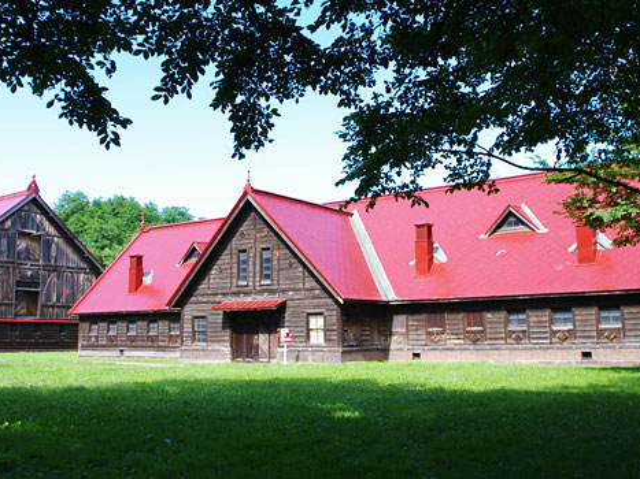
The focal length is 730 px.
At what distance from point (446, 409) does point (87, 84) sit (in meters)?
8.43

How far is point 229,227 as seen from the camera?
35263mm

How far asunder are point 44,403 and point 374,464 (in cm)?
797

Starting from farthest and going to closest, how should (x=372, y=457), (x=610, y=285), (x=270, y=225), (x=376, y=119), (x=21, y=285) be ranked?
(x=21, y=285)
(x=270, y=225)
(x=610, y=285)
(x=376, y=119)
(x=372, y=457)

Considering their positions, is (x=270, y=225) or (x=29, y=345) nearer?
(x=270, y=225)

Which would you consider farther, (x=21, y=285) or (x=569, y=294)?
(x=21, y=285)

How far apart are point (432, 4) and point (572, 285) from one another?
2111cm

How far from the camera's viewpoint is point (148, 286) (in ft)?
137

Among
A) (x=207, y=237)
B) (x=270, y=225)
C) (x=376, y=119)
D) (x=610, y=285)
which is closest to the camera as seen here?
(x=376, y=119)

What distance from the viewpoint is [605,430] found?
37.3ft

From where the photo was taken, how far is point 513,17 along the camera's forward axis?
9.17 m

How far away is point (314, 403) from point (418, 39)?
7.36 meters

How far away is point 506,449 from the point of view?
32.0 ft

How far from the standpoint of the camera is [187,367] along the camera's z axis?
2877 cm

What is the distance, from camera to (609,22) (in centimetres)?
767

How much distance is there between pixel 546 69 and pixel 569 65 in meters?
0.48

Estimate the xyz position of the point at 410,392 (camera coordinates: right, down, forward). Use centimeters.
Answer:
(205, 348, 1685)

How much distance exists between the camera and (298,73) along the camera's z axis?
10.8 metres

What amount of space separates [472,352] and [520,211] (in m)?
7.10

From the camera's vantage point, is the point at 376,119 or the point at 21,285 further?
the point at 21,285

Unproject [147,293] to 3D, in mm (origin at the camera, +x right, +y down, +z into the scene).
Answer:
(-9847, 3090, 41243)

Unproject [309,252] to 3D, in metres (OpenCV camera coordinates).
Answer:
(-0.50, 0.58, 32.38)

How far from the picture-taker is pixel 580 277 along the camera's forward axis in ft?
96.8
